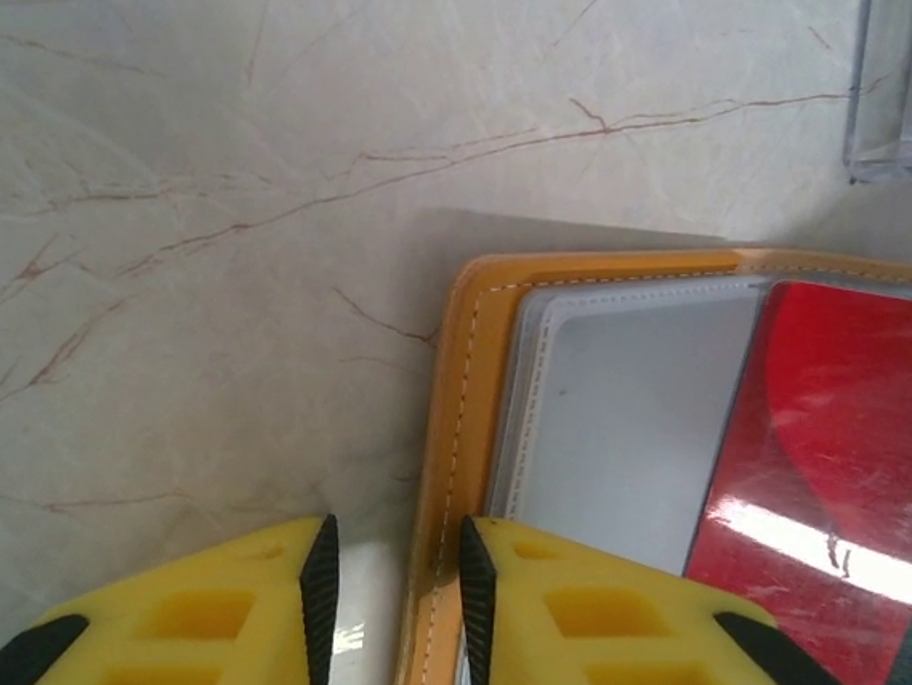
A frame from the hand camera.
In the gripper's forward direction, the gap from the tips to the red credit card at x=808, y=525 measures 1 centimeter.
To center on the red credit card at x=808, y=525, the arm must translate right.
